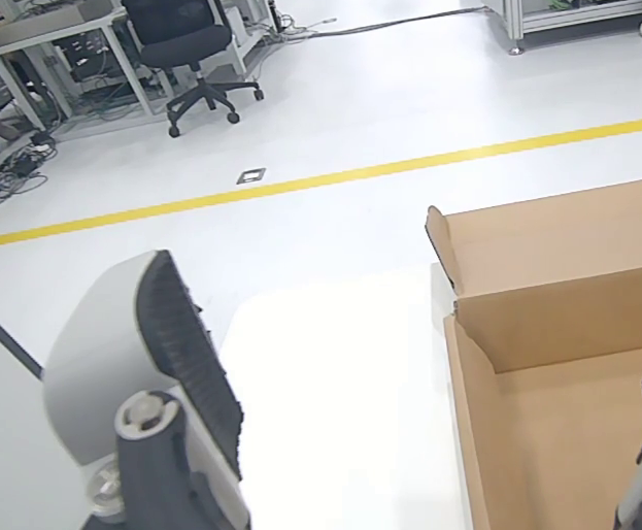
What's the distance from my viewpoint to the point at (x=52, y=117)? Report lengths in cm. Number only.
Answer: 408
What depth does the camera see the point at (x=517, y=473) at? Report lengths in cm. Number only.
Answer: 27
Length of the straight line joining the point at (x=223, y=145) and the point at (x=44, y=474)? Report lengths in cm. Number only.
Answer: 243
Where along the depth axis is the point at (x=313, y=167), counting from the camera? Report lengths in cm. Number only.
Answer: 235
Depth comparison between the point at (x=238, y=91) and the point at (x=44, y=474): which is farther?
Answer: point at (x=238, y=91)
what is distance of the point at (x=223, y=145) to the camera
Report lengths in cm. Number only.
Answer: 286
